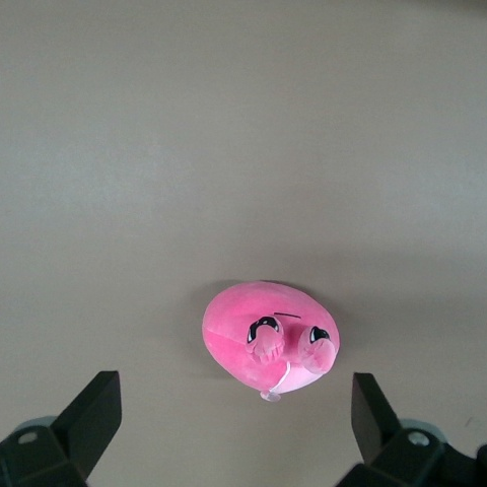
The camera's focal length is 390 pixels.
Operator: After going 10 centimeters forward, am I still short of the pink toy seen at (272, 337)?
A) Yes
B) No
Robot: A) Yes
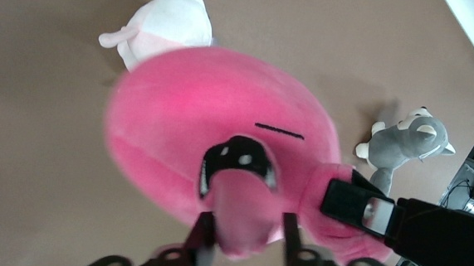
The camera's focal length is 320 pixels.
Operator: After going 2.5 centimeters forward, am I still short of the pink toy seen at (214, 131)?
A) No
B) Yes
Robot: B) Yes
